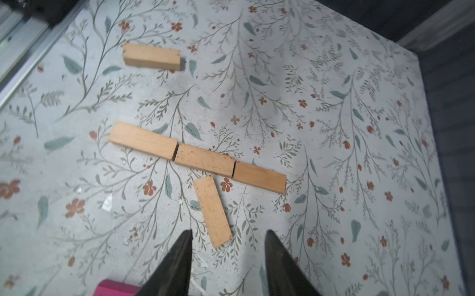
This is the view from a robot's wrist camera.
For my lab report, what is the width of the angled tan block seen at (213, 211)? Give it in inches. Leave out the unit.
1.0

If I drew a straight line from the lone tan block seen at (151, 56) to the angled tan block seen at (213, 211), how long would it be? Give it in inches. Leave out the unit.
8.6

Pick the nearer of the lone tan block seen at (151, 56) and the angled tan block seen at (213, 211).
angled tan block

